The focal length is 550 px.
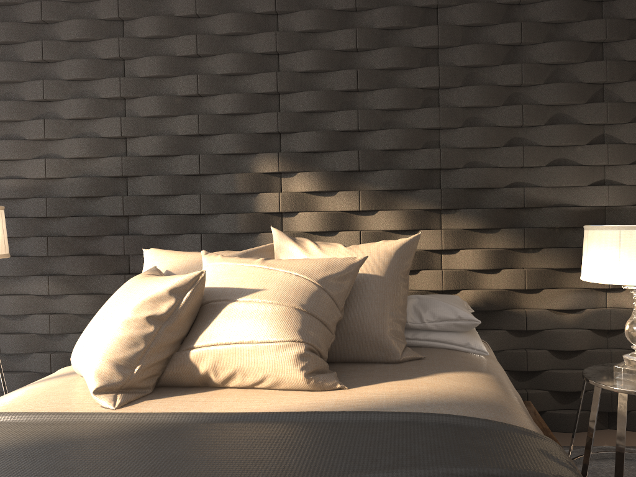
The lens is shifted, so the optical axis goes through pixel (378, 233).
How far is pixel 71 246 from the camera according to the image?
2798 mm

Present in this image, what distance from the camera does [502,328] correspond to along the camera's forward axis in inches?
106

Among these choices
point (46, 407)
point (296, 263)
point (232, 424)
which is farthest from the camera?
point (296, 263)

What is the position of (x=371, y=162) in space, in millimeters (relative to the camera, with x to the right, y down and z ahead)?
(-34, -348, 2692)

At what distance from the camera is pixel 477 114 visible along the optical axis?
2689 mm

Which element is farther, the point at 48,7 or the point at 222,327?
the point at 48,7

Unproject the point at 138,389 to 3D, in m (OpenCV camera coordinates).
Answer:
(-0.72, 0.47, 1.65)

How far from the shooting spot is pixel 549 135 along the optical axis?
8.67 feet

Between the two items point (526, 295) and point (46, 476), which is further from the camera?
point (526, 295)

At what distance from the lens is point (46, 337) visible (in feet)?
9.27

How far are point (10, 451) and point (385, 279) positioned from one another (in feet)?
4.06

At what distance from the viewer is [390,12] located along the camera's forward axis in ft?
8.75

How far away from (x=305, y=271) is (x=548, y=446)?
0.93 metres

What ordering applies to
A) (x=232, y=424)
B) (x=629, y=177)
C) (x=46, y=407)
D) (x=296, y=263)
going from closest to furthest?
(x=232, y=424)
(x=46, y=407)
(x=296, y=263)
(x=629, y=177)

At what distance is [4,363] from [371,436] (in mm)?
2499

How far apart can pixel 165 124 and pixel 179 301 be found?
1406mm

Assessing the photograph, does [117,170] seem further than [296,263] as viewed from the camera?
Yes

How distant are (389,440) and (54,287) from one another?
230 centimetres

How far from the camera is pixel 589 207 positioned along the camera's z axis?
265 centimetres

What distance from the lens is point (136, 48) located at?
109 inches

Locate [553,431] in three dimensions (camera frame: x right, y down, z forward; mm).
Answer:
(852, 967, 2664)

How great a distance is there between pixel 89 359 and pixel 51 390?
0.26 meters

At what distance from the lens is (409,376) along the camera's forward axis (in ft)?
5.91
